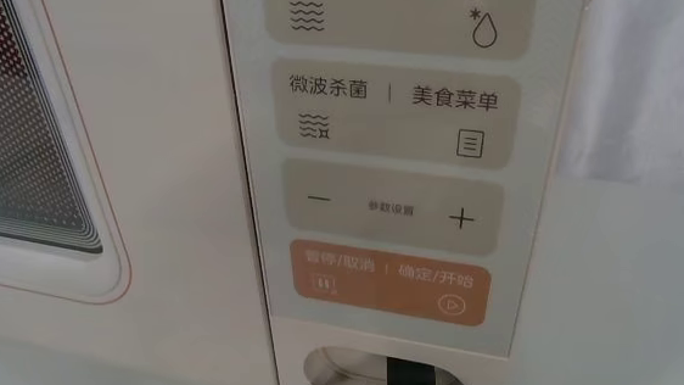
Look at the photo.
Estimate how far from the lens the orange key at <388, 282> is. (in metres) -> I'd say 0.139 metres.
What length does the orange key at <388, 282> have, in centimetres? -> close to 5.9 centimetres
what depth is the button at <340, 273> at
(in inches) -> About 5.6 inches from the camera.
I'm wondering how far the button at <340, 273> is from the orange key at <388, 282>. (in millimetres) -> The distance is about 15 millimetres.
